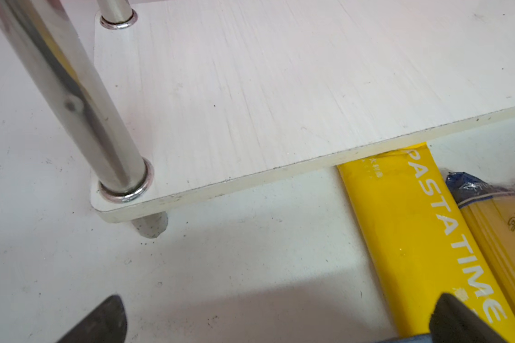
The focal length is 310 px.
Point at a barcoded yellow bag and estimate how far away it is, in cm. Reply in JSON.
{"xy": [428, 261], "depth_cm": 20.8}
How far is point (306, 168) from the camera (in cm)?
20.9
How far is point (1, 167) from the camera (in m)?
0.256
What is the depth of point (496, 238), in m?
0.225
